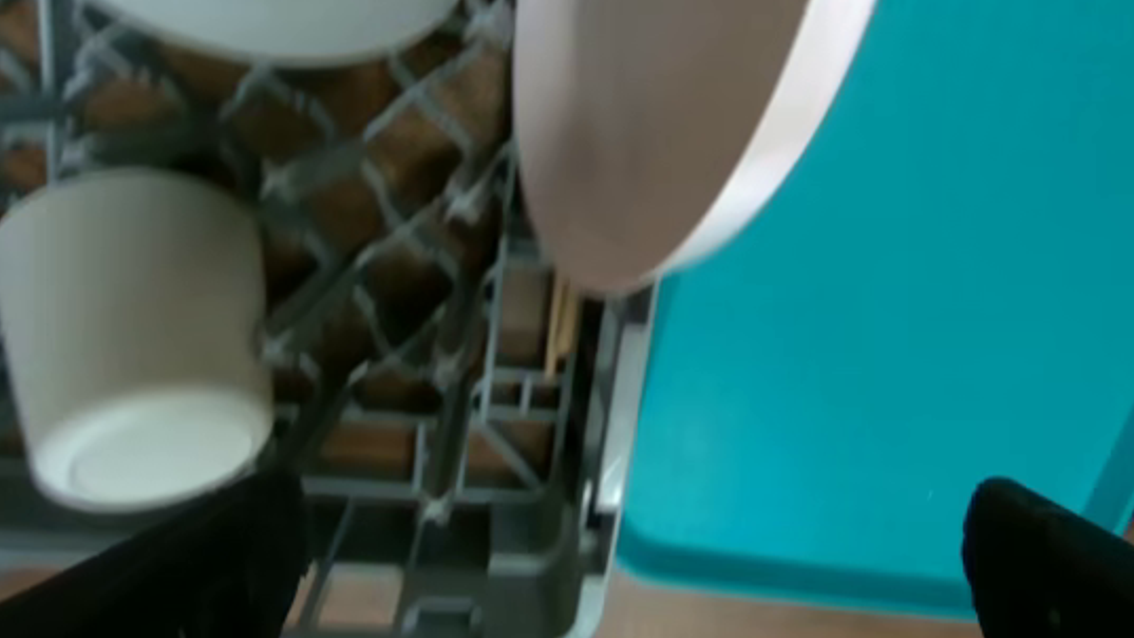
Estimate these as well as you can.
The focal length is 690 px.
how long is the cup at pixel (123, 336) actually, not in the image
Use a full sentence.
The span of the cup at pixel (123, 336) along its longest direction is 10.6 cm.
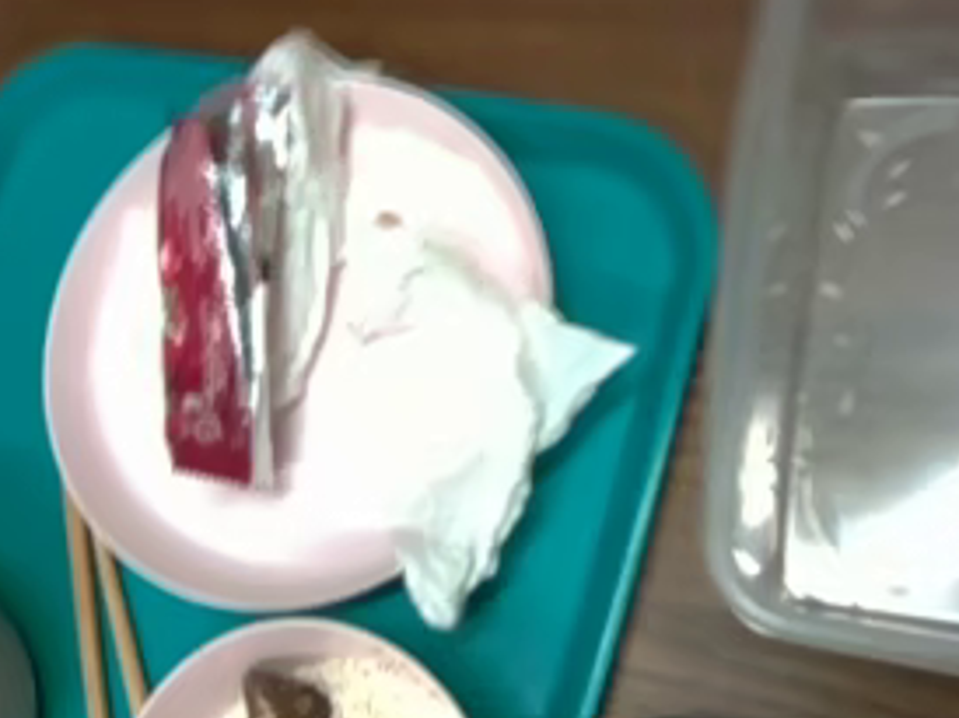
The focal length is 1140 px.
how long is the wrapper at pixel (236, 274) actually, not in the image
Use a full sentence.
The span of the wrapper at pixel (236, 274) along its longest direction is 14.2 cm.
